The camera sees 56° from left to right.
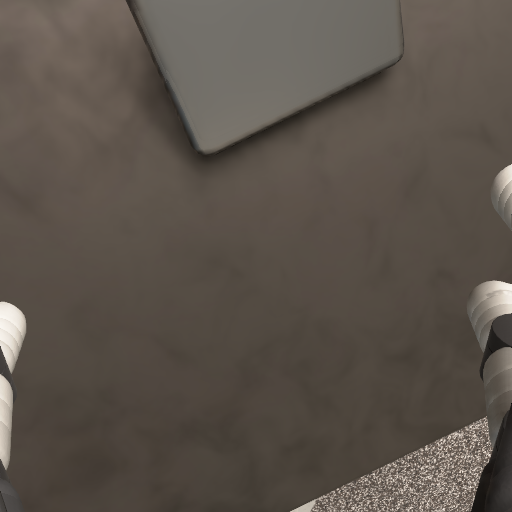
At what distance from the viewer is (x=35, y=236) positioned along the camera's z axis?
0.390 m

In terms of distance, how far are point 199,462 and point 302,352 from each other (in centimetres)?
15.0

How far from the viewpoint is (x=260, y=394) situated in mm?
476

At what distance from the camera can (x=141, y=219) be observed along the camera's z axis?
40.7cm

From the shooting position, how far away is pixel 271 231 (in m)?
0.437

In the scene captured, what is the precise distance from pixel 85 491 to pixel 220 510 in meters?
0.138

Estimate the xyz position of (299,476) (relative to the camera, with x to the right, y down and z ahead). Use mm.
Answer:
(46, 235, 511)

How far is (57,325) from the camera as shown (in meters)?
0.412

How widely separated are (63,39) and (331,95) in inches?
8.40

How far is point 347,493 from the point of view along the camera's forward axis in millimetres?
1538

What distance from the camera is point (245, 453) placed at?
488 millimetres

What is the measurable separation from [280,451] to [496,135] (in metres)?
0.383

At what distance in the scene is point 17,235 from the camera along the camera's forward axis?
38.7cm

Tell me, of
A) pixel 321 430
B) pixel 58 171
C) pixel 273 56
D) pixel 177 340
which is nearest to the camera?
pixel 273 56

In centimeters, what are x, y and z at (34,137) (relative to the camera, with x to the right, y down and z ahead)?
(-17.2, -9.2, 37.3)

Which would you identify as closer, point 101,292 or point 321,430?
point 101,292

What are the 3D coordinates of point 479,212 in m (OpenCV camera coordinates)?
(0.225, -0.044, 0.483)

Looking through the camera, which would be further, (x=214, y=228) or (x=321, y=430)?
(x=321, y=430)

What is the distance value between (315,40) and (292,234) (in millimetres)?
164

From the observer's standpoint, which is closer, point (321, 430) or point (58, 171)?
point (58, 171)

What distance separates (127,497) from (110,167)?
318 mm

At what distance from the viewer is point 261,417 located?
48.2cm

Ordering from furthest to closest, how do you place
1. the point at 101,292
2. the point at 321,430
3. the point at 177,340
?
the point at 321,430, the point at 177,340, the point at 101,292
